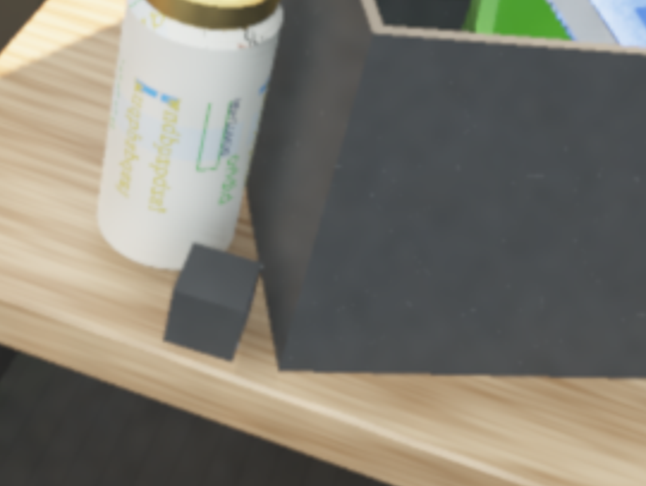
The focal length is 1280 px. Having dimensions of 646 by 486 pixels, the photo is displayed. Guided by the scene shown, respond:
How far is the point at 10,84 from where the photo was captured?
0.633 metres

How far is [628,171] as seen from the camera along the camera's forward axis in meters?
0.485

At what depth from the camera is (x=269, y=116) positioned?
1.863 ft

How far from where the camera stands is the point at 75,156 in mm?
603

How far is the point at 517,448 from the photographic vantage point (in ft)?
1.744

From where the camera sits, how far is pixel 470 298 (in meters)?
0.520

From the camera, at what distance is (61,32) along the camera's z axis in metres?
0.674

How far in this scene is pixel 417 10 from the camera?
2.493 feet
